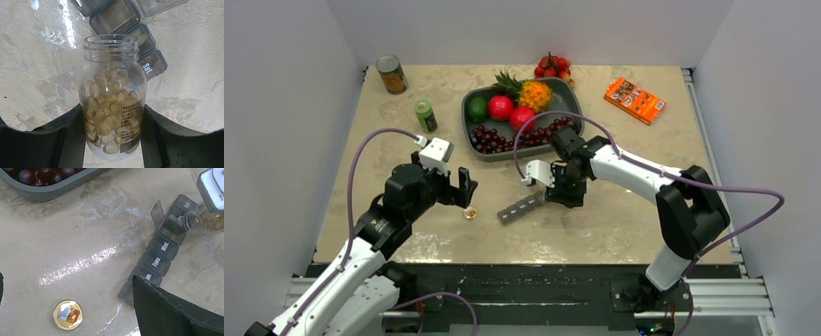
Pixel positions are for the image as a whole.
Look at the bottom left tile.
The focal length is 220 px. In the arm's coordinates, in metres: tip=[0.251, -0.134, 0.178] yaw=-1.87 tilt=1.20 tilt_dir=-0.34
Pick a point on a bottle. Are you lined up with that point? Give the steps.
Bottle: pixel (201, 220)
Spot straight below the gripper: (58, 302)
Gap right in the picture ~ 0.183 m
Gap up in the picture ~ 0.099 m
Picture right, in the arm's axes = (cos(yaw), sin(yaw)) = (cos(-1.87), sin(-1.87)) = (-0.295, -0.956)
Picture up, in the arm's axes = (-sin(yaw), cos(yaw)) = (0.956, -0.295)
Move = gap right * picture right + gap up * picture up = 0.183 * (-0.295, -0.956) + 0.099 * (0.956, -0.295) = (0.041, -0.204) m
Goal = tip + move = (0.251, -0.134) + (0.041, -0.204) = (0.292, -0.338) m
Length of the move = sqrt(0.041**2 + (-0.204)**2) = 0.208 m
Lined up (within 0.02 m)? 0.208 >= 0.02, so no
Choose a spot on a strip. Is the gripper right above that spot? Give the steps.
Strip: pixel (161, 253)
Spot straight below the gripper: (58, 302)
Gap right in the picture ~ 0.145 m
Gap up in the picture ~ 0.068 m
Picture right, in the arm's axes = (cos(yaw), sin(yaw)) = (cos(-1.87), sin(-1.87)) = (-0.295, -0.956)
Picture up, in the arm's axes = (-sin(yaw), cos(yaw)) = (0.956, -0.295)
Move = gap right * picture right + gap up * picture up = 0.145 * (-0.295, -0.956) + 0.068 * (0.956, -0.295) = (0.022, -0.159) m
Goal = tip + move = (0.251, -0.134) + (0.022, -0.159) = (0.273, -0.293) m
Length of the move = sqrt(0.022**2 + (-0.159)**2) = 0.161 m
Lined up (within 0.02 m)? 0.161 >= 0.02, so no
